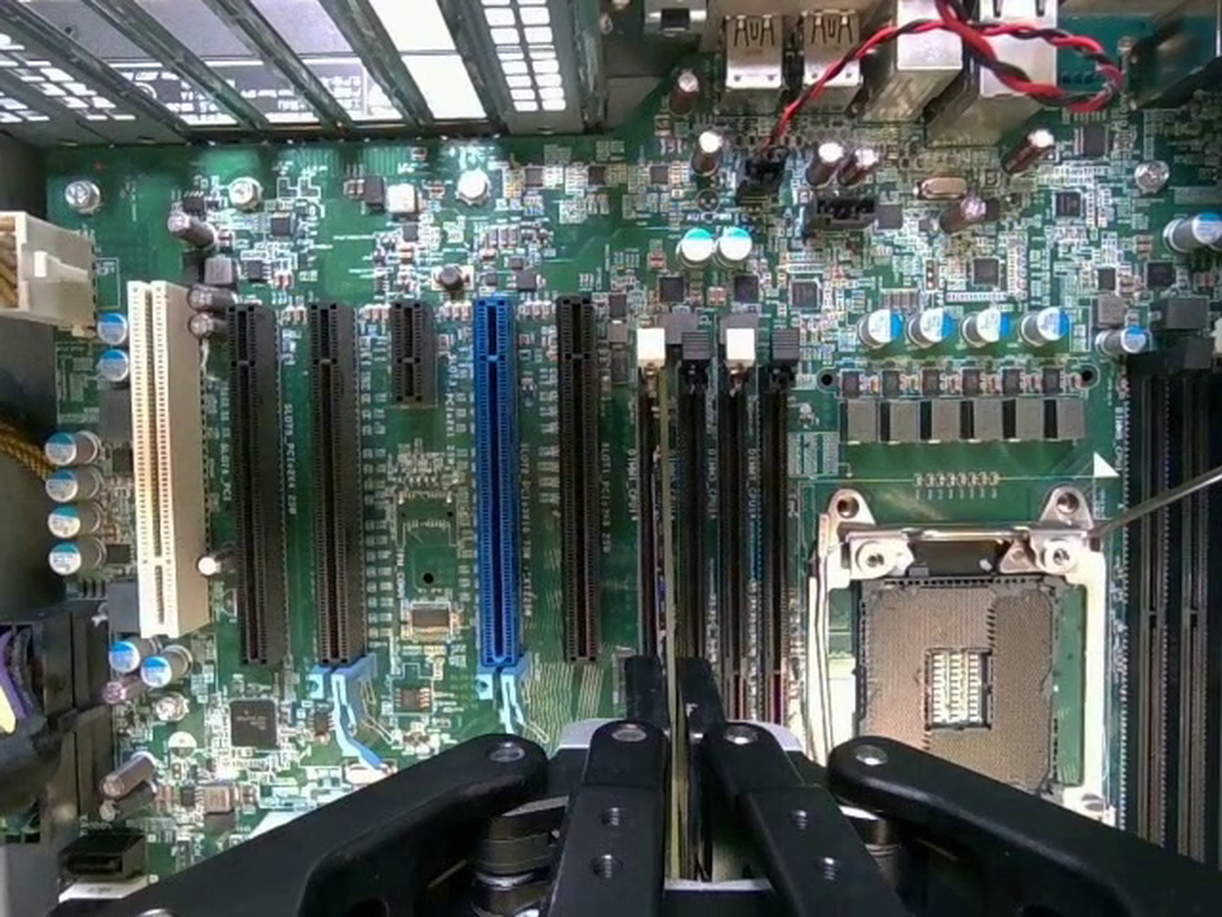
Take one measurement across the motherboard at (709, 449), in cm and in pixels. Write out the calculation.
Physical size ≈ 27.3 cm
Edge pixels: (48, 487), (1131, 426)
Apparent size = √((1131 − 48)² + (487 − 426)²) = 1085 px
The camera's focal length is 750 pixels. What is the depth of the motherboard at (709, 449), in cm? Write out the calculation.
Distance = focal length × physical size ÷ apparent size = 750 × 27.3 ÷ 1085 = 18.9 cm
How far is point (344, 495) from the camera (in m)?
0.19
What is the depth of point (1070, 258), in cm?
18.9
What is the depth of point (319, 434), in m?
0.19
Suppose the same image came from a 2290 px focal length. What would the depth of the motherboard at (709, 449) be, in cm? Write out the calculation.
Distance = focal length × physical size ÷ apparent size = 2290 × 27.3 ÷ 1085 = 57.6 cm
